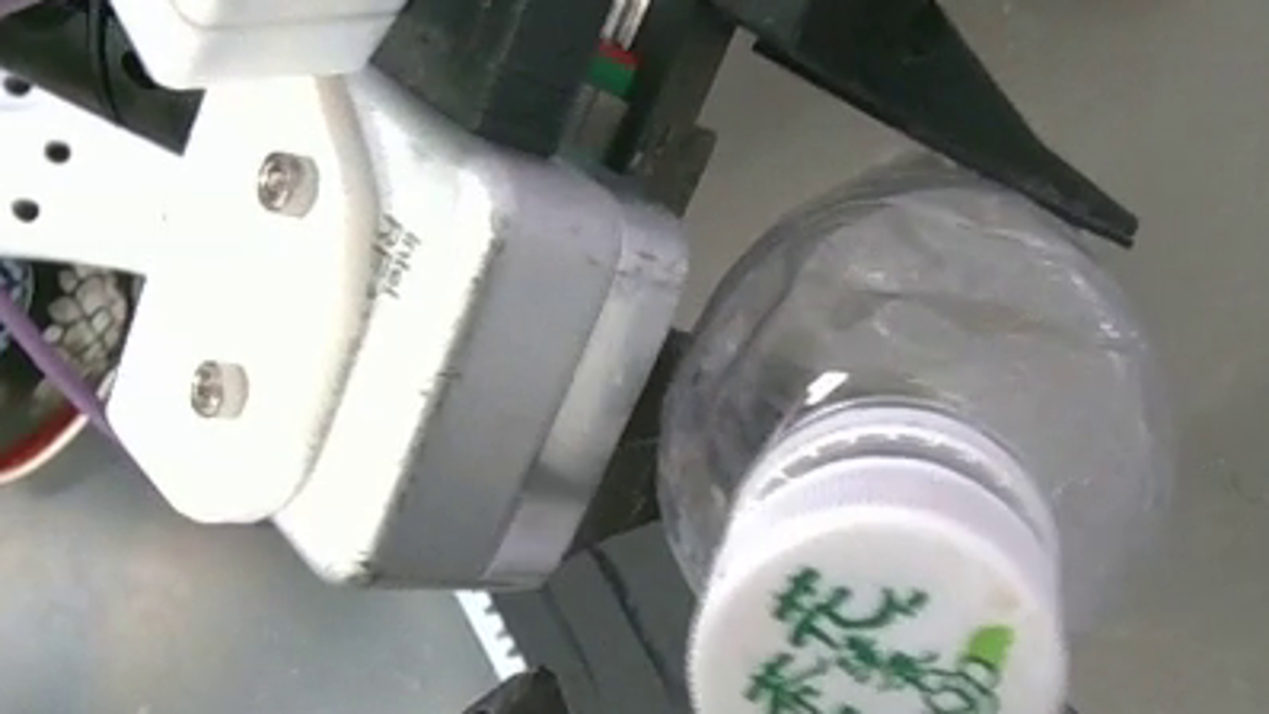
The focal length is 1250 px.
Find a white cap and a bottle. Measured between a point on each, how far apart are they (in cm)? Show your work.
White cap: at (878, 635), depth ≈ 9.3 cm
Bottle: at (919, 444), depth ≈ 10.6 cm
Offset across the image ≈ 1.6 cm
Depth offset = 10.6 - 9.3 = 1.3 cm
Total distance = sqrt(offset across the image^2 + depth offset^2) = sqrt(1.6^2 + 1.3^2) = 2.1 cm
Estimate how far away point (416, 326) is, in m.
0.101
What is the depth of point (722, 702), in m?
0.097
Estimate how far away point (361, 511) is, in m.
0.106
